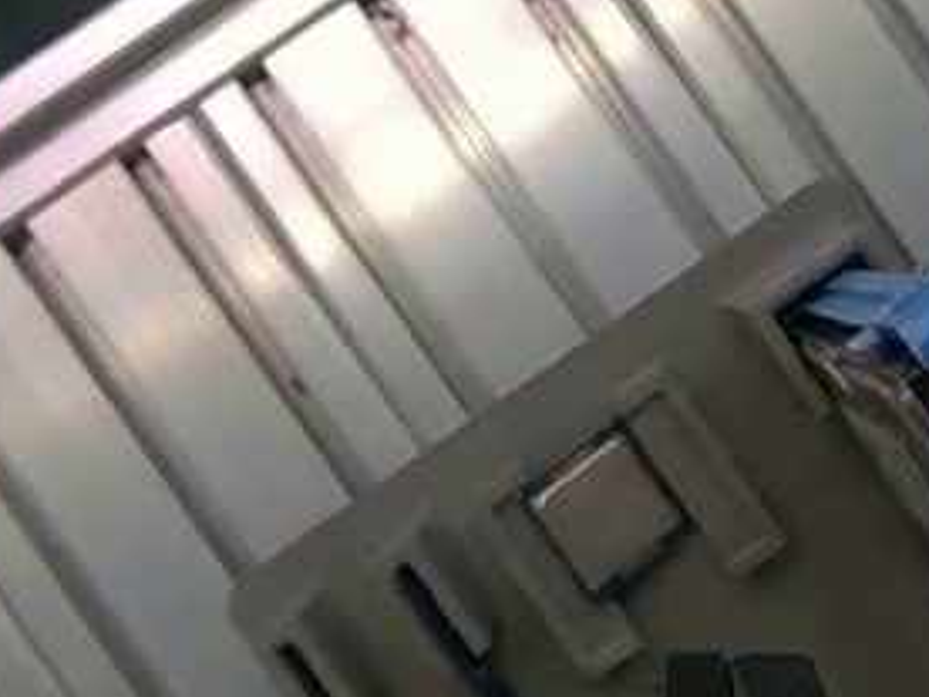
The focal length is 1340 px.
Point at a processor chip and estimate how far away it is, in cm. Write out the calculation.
Location: (604, 520)
Edges: (571, 463), (645, 564)
Span in the image = √((645 − 571)² + (564 − 463)²) = 125 px
Actual span ≈ 3.3 cm
Depth = focal length × actual span ÷ span in the image = 1340 × 3.3 ÷ 125 = 35.4 cm
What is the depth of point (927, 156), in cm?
38.3
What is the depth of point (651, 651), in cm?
36.4
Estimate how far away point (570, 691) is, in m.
0.364
